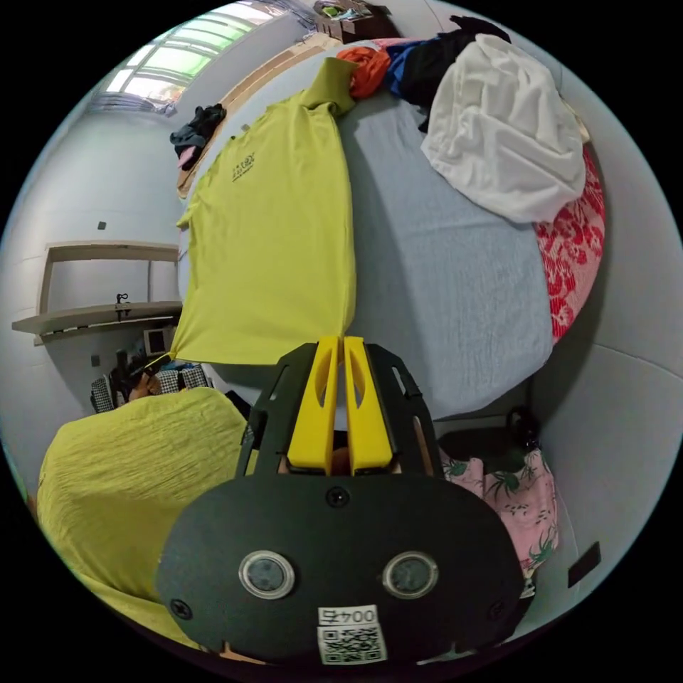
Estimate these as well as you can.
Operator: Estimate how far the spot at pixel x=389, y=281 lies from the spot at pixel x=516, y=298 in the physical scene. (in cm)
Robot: around 25.5 centimeters
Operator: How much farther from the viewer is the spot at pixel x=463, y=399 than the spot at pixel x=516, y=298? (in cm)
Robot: around 7.4 centimeters
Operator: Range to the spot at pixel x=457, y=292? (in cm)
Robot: around 32.8 centimeters
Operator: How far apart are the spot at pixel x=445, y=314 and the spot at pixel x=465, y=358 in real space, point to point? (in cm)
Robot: around 9.4 centimeters
